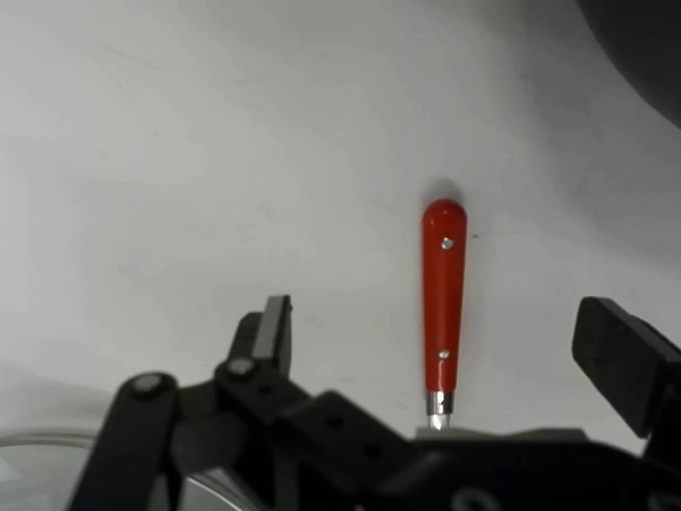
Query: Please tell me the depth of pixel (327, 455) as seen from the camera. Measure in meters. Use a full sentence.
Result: The camera sees pixel (327, 455) at a depth of 0.084 m.
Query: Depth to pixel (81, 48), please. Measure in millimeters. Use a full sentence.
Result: Pixel (81, 48) appears at a camera distance of 204 mm.
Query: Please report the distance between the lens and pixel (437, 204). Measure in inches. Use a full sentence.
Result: The z-distance from the camera to pixel (437, 204) is 8.4 in.
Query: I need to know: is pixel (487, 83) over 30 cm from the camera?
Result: no
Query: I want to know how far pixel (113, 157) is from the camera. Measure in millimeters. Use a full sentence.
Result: The distance between the lens and pixel (113, 157) is 217 mm.
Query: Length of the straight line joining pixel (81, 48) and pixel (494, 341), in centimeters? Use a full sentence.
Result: As the crow flies, pixel (81, 48) to pixel (494, 341) is 21.3 cm.
